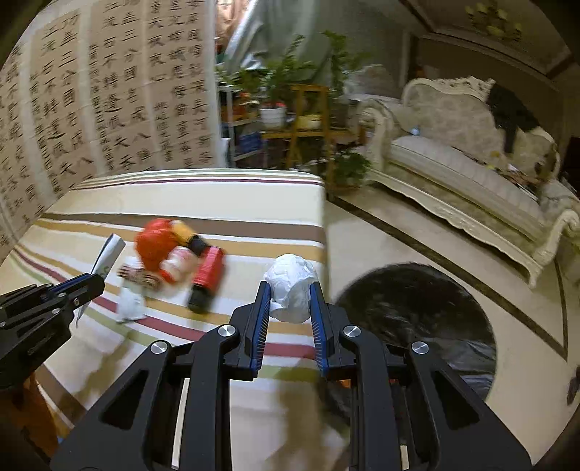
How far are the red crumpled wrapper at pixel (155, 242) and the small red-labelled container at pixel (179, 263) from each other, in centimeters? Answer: 3.5 centimeters
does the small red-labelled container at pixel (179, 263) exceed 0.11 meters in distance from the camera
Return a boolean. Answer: true
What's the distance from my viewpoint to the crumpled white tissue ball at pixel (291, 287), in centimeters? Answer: 11.1 centimeters
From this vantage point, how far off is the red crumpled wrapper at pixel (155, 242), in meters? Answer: 0.205 meters
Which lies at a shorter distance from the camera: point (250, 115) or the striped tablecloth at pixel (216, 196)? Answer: the striped tablecloth at pixel (216, 196)
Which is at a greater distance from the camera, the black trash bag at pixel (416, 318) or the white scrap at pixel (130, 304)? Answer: the black trash bag
